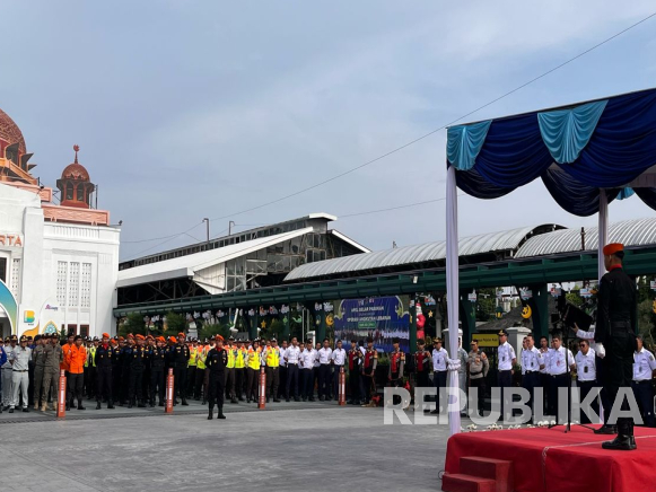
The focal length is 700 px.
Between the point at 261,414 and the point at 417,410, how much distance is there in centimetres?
405

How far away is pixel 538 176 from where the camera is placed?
8862 millimetres

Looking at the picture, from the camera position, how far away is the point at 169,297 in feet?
152

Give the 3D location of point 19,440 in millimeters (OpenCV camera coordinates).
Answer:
(-5205, 3291, 11743)

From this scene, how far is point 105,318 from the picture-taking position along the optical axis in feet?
154

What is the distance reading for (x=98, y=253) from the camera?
47.9m

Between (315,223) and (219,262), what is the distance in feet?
22.3

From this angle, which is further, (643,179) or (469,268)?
(469,268)

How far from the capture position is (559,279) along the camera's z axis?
18.2 metres

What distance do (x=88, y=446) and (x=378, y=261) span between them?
2472 cm

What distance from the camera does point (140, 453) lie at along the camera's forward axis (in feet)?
34.0

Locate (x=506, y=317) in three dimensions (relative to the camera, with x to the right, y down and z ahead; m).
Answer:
(7.98, 3.22, 31.42)

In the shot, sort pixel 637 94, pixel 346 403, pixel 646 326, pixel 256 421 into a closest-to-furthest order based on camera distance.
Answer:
pixel 637 94, pixel 256 421, pixel 346 403, pixel 646 326

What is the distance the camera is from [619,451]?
6.92 metres

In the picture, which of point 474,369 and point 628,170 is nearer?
point 628,170

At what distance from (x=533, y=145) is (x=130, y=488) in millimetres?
6183

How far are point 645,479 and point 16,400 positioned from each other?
47.7ft

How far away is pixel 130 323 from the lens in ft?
138

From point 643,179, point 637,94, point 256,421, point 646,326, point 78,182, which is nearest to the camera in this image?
point 637,94

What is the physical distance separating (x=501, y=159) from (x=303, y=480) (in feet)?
15.2

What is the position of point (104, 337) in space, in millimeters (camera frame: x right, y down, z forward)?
(-6365, 2624, 19867)

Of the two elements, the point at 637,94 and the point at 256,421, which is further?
the point at 256,421

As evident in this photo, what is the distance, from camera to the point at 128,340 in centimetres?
1930
